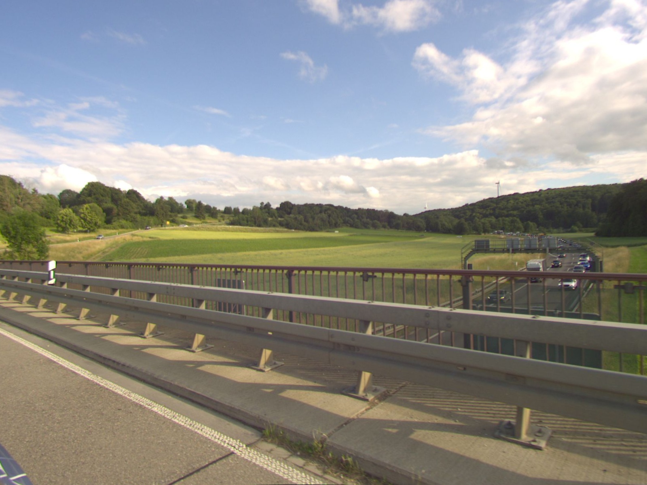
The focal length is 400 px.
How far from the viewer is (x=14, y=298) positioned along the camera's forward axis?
11.2 metres

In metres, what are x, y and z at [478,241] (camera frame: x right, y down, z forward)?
(19.40, -0.11, 51.68)

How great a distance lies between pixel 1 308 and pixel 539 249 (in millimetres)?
49455

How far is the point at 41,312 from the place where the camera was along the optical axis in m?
8.57

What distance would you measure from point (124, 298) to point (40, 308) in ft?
8.56

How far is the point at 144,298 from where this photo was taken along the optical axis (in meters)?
8.09

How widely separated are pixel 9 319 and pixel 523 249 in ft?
163

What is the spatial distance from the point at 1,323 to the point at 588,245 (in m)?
50.2

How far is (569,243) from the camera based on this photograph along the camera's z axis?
4521cm

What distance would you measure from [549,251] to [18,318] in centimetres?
4973

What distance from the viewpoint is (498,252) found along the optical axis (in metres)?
49.6

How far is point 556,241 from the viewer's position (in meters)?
46.6

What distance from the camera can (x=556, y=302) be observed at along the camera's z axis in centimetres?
355

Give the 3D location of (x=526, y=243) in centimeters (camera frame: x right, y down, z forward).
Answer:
(2383, 18, 4861)

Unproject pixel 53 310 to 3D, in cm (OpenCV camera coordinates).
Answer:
(-593, 146, 862)

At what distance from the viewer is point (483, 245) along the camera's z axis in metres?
51.3

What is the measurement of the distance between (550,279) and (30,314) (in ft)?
32.2

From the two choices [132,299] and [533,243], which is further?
[533,243]

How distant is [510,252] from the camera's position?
48660mm
